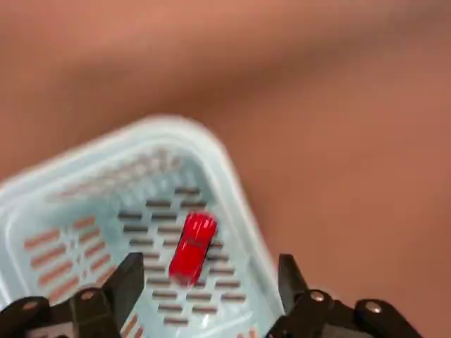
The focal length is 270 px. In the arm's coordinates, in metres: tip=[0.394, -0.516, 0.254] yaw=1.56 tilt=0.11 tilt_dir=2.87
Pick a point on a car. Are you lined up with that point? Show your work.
Car: pixel (192, 246)
Going straight down, the gripper lands at: (219, 204)
Gap right in the picture ≈ -0.036 m
Gap up in the picture ≈ -0.051 m
Picture right, in the arm's axes = (cos(yaw), sin(yaw)) = (cos(1.56), sin(1.56)) = (0.011, 1.000)
Picture up, in the arm's axes = (-sin(yaw), cos(yaw)) = (-1.000, 0.011)
Move = gap right × picture right + gap up × picture up = -0.036 × (0.011, 1.000) + (-0.051) × (-1.000, 0.011) = (0.051, -0.037) m
Goal = tip + move = (0.394, -0.516) + (0.051, -0.037) = (0.445, -0.553) m
Length of the move = √(0.051² + (-0.037)²) = 0.063 m
Lined up (within 0.02 m)? 0.063 ≥ 0.02, so no
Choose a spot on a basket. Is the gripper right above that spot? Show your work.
Basket: pixel (232, 183)
Going straight down, the gripper lands at: (219, 204)
Gap right in the picture ≈ 0.015 m
Gap up in the picture ≈ 0.040 m
Picture right, in the arm's axes = (cos(yaw), sin(yaw)) = (cos(1.56), sin(1.56)) = (0.011, 1.000)
Picture up, in the arm's axes = (-sin(yaw), cos(yaw)) = (-1.000, 0.011)
Move = gap right × picture right + gap up × picture up = 0.015 × (0.011, 1.000) + 0.040 × (-1.000, 0.011) = (-0.040, 0.015) m
Goal = tip + move = (0.394, -0.516) + (-0.040, 0.015) = (0.354, -0.501) m
Length of the move = √((-0.040)² + 0.015²) = 0.043 m
Lined up (within 0.02 m)? 0.043 ≥ 0.02, so no
